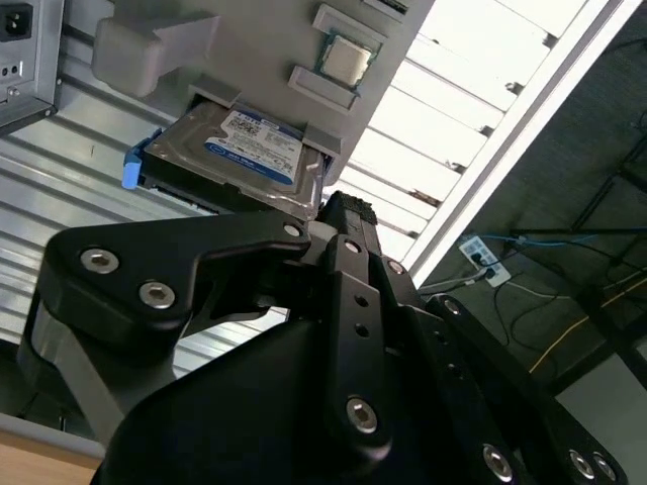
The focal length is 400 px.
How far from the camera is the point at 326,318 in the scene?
8.8 cm

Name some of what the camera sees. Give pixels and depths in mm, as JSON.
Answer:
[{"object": "disk", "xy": [253, 153], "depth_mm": 265}]

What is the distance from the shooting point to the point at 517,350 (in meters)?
1.637

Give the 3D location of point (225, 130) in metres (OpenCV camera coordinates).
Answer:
(-0.065, -0.075, 0.273)

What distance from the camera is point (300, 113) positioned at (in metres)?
0.341

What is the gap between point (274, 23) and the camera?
1.002 ft

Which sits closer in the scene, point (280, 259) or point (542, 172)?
point (280, 259)

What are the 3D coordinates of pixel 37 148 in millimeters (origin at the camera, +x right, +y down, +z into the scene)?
(-270, -88, 378)

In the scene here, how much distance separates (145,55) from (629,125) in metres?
1.371

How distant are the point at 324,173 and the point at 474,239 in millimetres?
1149

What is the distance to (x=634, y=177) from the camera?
3.802ft

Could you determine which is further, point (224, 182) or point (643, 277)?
point (643, 277)

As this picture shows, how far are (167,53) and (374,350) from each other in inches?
8.06

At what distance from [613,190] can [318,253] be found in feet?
4.696

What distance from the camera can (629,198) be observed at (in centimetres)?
123.1

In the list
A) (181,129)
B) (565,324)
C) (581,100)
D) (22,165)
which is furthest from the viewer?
(565,324)

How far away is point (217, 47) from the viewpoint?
12.48 inches

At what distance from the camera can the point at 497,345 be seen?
0.109 m
